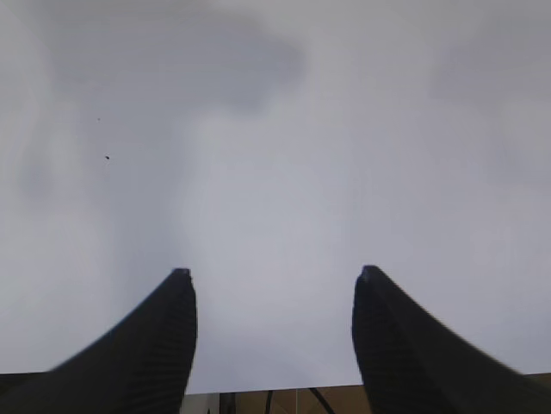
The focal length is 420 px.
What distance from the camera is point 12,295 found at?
1.002ft

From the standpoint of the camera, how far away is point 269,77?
296mm

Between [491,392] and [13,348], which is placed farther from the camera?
[13,348]

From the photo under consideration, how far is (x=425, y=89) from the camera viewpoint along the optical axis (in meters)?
0.306

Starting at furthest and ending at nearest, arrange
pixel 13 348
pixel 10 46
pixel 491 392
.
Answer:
pixel 13 348
pixel 10 46
pixel 491 392

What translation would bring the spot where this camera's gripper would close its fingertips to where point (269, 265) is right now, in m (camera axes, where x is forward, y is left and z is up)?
(0.195, 0.005, -0.030)

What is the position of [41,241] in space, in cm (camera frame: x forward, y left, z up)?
(30.1, 16.7, -3.6)

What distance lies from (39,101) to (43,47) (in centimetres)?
3.5

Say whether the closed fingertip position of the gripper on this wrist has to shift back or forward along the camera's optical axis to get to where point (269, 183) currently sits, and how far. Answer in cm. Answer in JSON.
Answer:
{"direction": "forward", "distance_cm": 18.6}

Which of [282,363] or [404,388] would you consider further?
[282,363]

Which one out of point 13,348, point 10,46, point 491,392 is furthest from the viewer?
point 13,348

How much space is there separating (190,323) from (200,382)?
24.6 cm

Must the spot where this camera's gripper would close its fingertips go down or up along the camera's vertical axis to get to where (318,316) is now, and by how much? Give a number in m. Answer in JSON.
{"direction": "down", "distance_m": 0.071}

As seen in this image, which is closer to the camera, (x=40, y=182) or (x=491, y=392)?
(x=491, y=392)

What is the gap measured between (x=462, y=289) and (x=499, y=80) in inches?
6.24

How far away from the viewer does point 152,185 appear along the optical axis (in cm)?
30.2

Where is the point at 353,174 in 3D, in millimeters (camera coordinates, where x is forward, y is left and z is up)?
(311, -56, 12)

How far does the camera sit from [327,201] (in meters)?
0.313

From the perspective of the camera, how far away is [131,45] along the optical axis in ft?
0.941

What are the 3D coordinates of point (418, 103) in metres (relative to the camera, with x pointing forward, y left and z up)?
(0.307, -0.102, 0.063)

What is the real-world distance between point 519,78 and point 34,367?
0.413 metres

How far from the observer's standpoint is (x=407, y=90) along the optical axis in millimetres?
305

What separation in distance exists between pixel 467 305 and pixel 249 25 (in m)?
0.267

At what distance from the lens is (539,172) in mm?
321

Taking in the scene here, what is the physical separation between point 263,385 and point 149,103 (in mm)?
228

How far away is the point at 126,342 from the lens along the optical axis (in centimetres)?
8.0

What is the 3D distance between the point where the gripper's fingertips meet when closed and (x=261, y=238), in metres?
0.192
